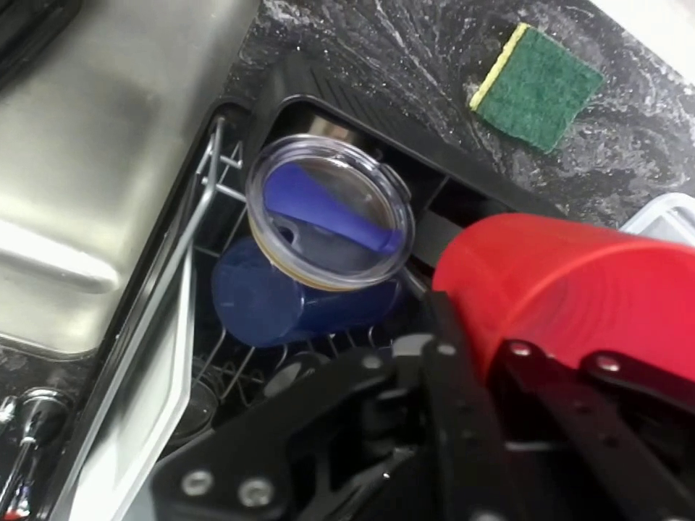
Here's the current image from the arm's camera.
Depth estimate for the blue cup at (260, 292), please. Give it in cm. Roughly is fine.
28
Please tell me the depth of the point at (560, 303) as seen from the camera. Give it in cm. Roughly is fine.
19
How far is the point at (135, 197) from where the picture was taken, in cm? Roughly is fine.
57
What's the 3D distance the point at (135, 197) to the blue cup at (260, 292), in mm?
348
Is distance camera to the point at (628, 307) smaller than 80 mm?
no
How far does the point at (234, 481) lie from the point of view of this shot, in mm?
85
